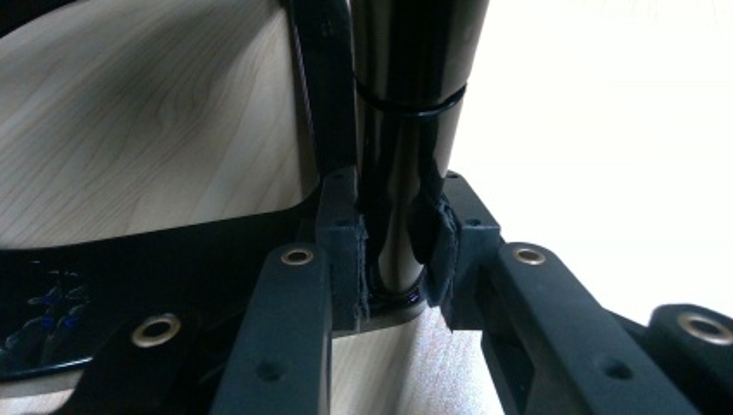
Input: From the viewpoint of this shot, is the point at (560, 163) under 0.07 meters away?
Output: No
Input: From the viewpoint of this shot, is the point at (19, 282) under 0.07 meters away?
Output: No
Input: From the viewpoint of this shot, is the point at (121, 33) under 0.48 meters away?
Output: Yes
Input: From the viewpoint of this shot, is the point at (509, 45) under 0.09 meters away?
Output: No
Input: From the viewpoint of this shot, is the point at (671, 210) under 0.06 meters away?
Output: No
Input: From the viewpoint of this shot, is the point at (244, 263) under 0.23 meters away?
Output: Yes
